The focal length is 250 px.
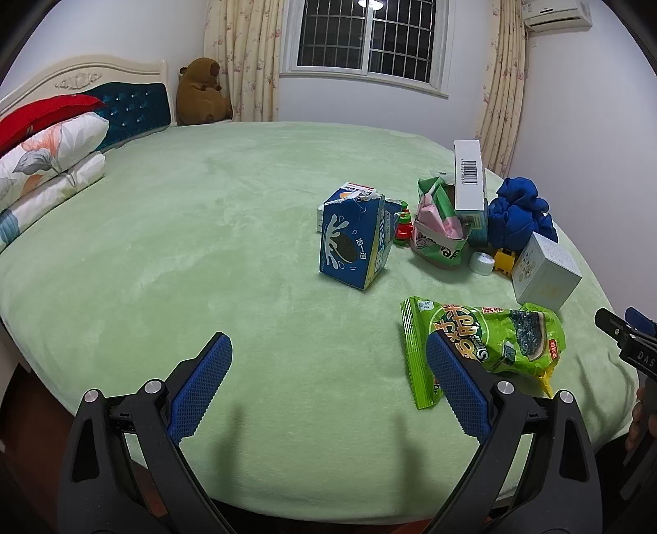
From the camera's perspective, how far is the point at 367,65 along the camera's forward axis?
1.77 metres

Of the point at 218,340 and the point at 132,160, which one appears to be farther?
the point at 132,160

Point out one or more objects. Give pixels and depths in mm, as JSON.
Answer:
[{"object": "tall white barcode carton", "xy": [470, 180], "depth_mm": 218}, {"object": "green seaweed snack bag", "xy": [488, 341], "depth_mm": 133}, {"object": "crumpled green-and-pink package", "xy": [439, 229], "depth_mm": 239}]

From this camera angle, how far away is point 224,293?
0.21 m

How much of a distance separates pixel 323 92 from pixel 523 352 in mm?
2373

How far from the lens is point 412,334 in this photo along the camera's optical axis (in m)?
0.17

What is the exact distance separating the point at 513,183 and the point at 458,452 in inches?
11.88

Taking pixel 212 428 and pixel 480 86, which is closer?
pixel 212 428

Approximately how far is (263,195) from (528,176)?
236.0 centimetres

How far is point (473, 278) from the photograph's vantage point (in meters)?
0.26

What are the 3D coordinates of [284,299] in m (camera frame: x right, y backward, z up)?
(-0.039, -0.213, -0.027)

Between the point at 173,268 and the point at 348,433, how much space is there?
9.06 inches

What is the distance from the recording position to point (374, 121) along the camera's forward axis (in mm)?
1979

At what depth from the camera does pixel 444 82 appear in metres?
1.67

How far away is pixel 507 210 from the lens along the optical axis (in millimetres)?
250

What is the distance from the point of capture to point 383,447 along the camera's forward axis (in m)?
0.12

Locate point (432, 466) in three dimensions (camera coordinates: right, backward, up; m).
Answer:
(0.061, -0.109, -0.120)
